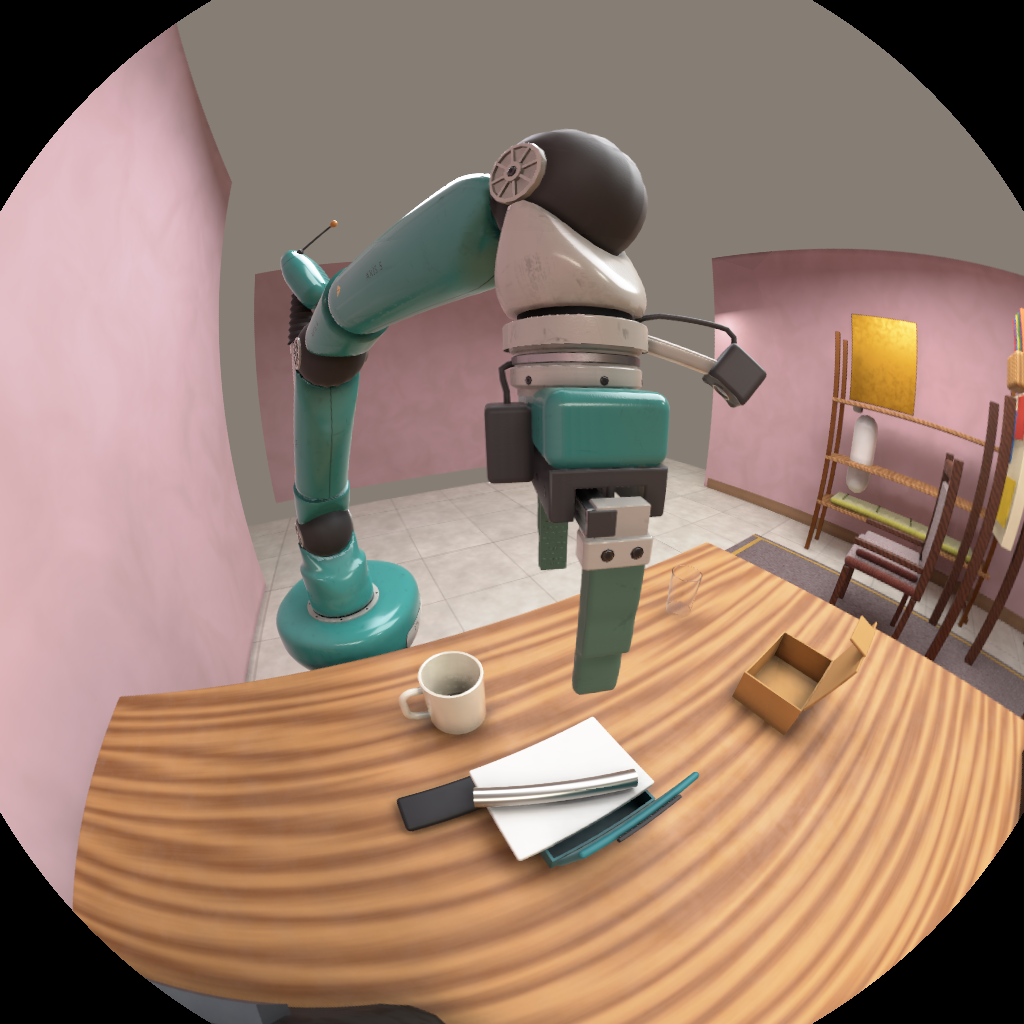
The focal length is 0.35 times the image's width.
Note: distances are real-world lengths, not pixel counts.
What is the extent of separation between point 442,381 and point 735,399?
4802 mm

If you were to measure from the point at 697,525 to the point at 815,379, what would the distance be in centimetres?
207.1

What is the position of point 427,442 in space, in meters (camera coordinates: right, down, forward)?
(-1.147, -0.944, 4.707)

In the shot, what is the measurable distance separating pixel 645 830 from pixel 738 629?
47.3 centimetres

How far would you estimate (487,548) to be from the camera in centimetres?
279.1

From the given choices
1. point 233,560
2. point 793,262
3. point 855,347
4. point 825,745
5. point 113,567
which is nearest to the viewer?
point 825,745

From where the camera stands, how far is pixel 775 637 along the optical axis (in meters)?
0.57

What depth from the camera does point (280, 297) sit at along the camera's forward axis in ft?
10.38

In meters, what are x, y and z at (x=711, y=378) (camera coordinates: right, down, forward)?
(0.099, -0.066, 0.150)

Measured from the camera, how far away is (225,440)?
5.725 ft

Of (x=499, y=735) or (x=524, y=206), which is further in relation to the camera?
(x=499, y=735)

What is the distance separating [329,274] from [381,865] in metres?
5.02

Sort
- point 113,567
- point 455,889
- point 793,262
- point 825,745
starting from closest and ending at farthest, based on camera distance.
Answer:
point 455,889 → point 825,745 → point 113,567 → point 793,262

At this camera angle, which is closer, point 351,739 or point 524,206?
point 524,206

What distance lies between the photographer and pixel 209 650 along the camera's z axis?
3.515ft

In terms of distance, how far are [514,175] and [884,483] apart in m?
4.06

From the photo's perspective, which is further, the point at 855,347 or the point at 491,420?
the point at 855,347

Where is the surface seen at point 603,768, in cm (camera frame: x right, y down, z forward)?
(10.8, 30.4, 33.9)

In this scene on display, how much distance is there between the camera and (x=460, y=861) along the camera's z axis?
263 millimetres

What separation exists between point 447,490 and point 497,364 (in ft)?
6.58

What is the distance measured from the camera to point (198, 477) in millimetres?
1302

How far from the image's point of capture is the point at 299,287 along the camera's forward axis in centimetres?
55.7

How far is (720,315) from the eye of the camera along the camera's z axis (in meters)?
3.36
